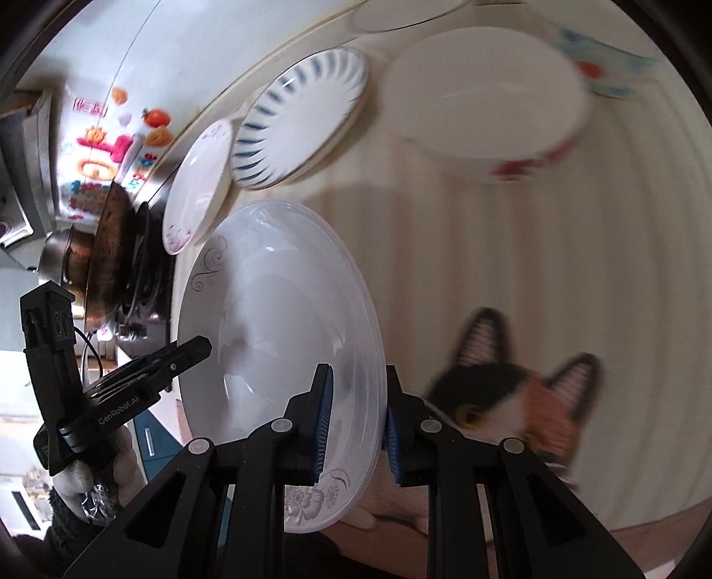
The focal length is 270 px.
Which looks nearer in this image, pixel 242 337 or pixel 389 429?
pixel 389 429

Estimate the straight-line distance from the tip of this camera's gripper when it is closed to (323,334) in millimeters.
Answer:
31

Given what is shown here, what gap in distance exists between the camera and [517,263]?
0.444 feet

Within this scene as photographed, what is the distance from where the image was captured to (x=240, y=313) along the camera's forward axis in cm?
19.0

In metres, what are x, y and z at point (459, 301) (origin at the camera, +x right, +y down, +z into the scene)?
(0.062, -0.001, 0.153)

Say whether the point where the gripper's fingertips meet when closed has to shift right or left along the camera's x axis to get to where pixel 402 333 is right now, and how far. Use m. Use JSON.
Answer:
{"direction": "right", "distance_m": 0.029}

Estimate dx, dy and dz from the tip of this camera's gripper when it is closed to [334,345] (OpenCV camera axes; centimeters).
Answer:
(-1.1, -1.5, 1.1)

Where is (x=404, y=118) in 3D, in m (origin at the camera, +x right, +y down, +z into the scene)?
(0.040, -0.145, 0.178)

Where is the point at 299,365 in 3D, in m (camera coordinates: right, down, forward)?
(-0.032, 0.037, 0.156)

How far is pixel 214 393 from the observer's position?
202mm

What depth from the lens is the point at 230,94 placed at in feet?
0.939

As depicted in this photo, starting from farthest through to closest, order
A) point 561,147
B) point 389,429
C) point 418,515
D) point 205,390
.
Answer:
point 205,390 → point 418,515 → point 561,147 → point 389,429

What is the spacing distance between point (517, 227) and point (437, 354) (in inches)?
3.56

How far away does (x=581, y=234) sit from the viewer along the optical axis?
11.3 cm

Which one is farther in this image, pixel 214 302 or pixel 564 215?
pixel 214 302

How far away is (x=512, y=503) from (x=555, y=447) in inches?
4.26

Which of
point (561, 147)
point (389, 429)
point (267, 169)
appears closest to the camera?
point (389, 429)

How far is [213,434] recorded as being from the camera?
0.624 ft

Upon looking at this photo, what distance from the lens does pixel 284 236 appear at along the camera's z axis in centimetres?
15.6

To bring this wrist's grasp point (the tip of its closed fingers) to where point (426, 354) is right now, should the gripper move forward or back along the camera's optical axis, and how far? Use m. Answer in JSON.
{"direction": "forward", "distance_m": 0.032}

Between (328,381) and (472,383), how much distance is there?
0.298 feet

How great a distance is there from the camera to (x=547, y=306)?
0.408ft

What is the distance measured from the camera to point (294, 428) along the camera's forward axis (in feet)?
0.248

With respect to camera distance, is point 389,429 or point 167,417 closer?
point 389,429

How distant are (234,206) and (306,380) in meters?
0.234

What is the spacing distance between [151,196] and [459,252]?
0.781m

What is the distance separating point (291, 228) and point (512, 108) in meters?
0.176
